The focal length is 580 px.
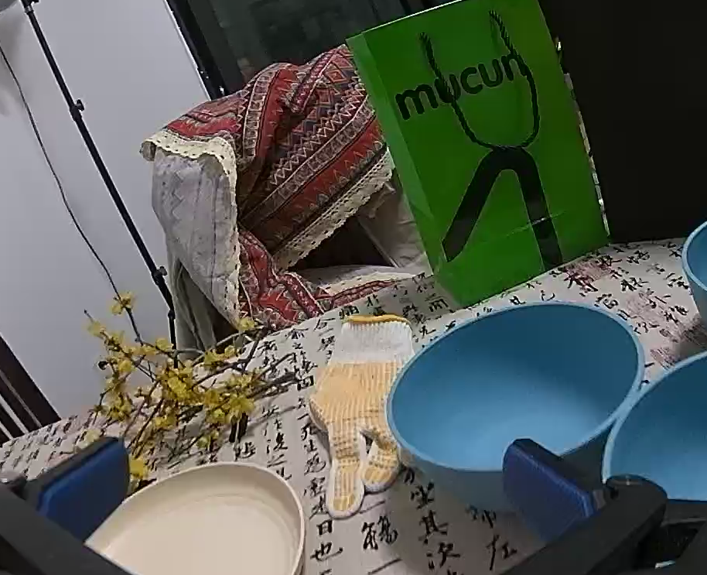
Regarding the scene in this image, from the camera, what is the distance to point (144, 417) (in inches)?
21.41

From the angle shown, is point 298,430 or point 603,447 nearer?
point 603,447

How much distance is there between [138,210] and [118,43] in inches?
21.57

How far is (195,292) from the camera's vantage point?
1.215 metres

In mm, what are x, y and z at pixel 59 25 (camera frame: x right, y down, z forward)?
(-890, -818, 1474)

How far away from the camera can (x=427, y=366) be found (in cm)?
36.8

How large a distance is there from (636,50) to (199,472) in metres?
0.515

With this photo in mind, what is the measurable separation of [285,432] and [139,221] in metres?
1.401

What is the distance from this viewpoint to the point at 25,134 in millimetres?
1636

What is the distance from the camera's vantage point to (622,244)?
0.539 meters

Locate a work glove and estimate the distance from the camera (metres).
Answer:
[356, 407], 0.432 metres

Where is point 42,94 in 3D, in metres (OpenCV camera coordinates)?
(-0.929, -0.593, 1.488)

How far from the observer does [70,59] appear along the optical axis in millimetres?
1511

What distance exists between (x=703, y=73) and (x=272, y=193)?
0.780 meters

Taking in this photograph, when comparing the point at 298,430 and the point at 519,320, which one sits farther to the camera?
the point at 298,430

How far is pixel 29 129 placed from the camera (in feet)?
5.433

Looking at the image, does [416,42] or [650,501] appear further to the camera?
[416,42]

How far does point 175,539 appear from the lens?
38.8 cm
